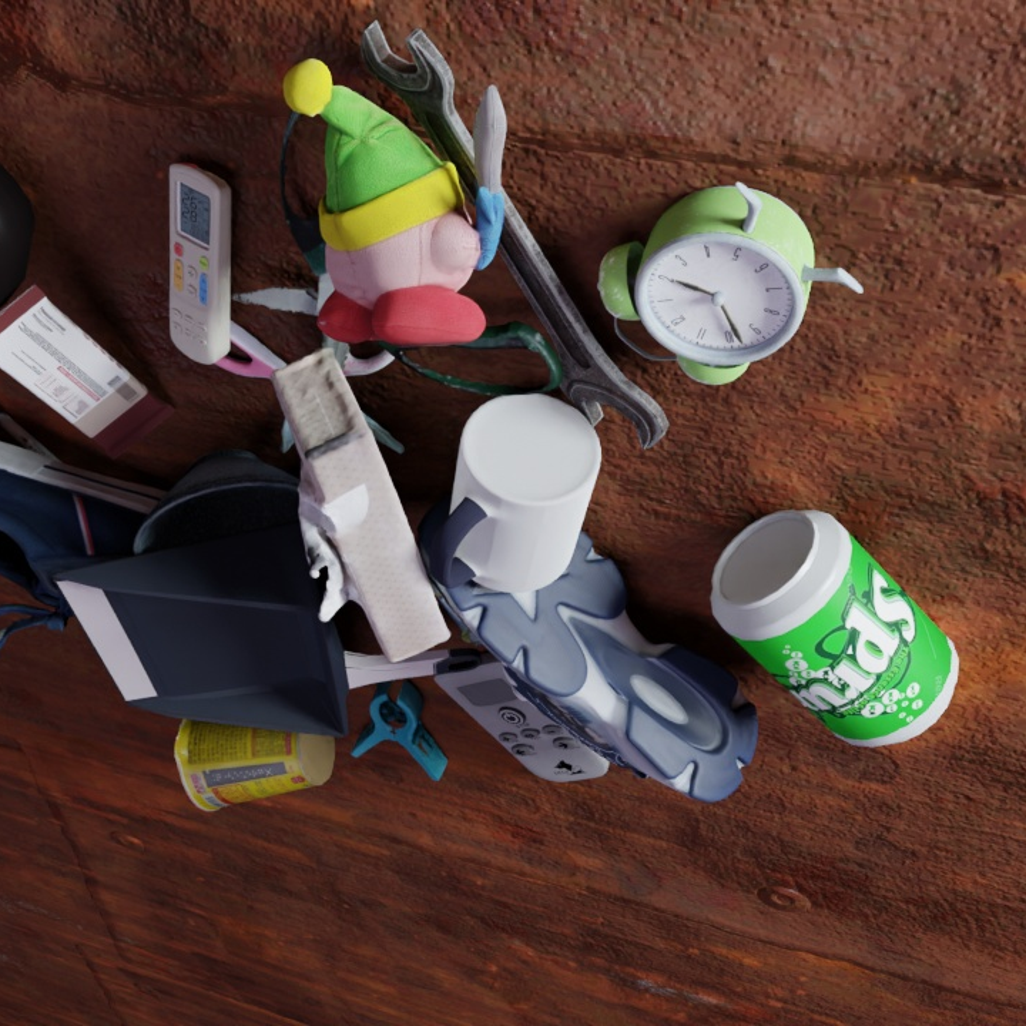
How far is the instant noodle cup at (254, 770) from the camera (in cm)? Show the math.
Opposite edges: (173, 755), (331, 774)
Actual span across the view ≈ 13.9 cm
Span in the image = √((331 - 173)² + (774 - 755)²) = 159 px
Focal length ≈ 1310 px
Distance from the camera = focal length × actual span / span in the image = 1310 × 13.9 / 159 = 114.5 cm
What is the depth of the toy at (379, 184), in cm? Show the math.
Opposite edges: (324, 63), (325, 336)
Actual span across the view ≈ 13.1 cm
Span in the image = √((325 - 324)² + (336 - 63)²) = 273 px
Distance from the camera = focal length × actual span / span in the image = 1310 × 13.1 / 273 = 62.9 cm
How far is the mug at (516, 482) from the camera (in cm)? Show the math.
Opposite edges: (522, 394), (522, 593)
Actual span across the view ≈ 11.6 cm
Span in the image = 593 - 394 = 199 px
Distance from the camera = focal length × actual span / span in the image = 1310 × 11.6 / 199 = 76.4 cm
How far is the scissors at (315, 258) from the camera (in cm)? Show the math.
Opposite edges: (281, 145), (555, 391)
Actual span across the view ≈ 20.1 cm
Span in the image = √((555 - 281)² + (391 - 145)²) = 368 px
Distance from the camera = focal length × actual span / span in the image = 1310 × 20.1 / 368 = 71.6 cm
